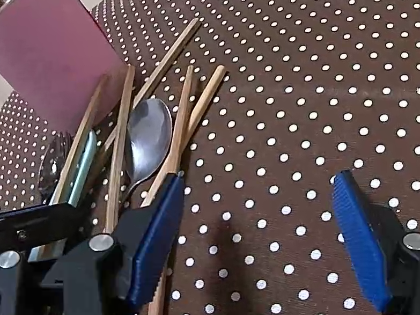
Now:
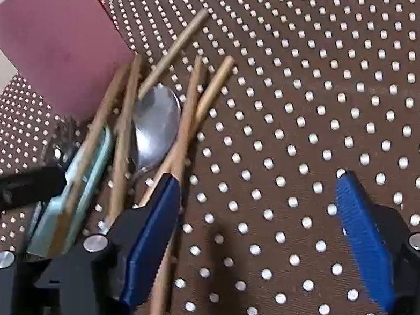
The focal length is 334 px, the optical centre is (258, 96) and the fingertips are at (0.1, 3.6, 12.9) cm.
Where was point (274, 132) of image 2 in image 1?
[267, 140]
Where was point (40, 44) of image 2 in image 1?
[33, 60]
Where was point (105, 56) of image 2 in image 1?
[99, 69]
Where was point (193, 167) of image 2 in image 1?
[187, 178]
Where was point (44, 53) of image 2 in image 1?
[38, 69]
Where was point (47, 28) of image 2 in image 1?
[38, 46]
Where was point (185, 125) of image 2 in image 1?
[178, 136]
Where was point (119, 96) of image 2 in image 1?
[114, 109]
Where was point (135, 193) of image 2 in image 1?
[131, 206]
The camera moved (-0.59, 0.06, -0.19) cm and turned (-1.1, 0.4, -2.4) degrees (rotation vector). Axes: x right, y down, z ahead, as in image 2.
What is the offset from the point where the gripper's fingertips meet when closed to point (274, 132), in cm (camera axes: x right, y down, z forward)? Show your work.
In image 1: (267, 140)
Lens distortion: too large to triangulate
Depth by eye ≈ 16.2 cm
Right of the camera = (x − centre x) × depth / focal length = (274 − 258) × 16.2 / 334 = 0.8 cm
Down from the camera = (y − centre y) × depth / focal length = (132 − 96) × 16.2 / 334 = 1.7 cm
From the fingertips = (right, down, depth) − fingertips = (0.8, 1.7, 16.2) − (0.1, 3.6, 12.9) = (0.7, -1.9, 3.3) cm
Between the fingers? no
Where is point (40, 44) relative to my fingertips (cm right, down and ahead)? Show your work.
In image 1: (33, 60)
Lens distortion: too large to triangulate
Depth by eye ≈ 17.3 cm
Right of the camera ≈ -13.6 cm
Down from the camera ≈ -3.2 cm
From the fingertips = (right, down, depth) − fingertips = (-13.6, -3.2, 17.3) − (0.1, 3.6, 12.9) = (-13.7, -6.8, 4.4) cm
Between the fingers? no
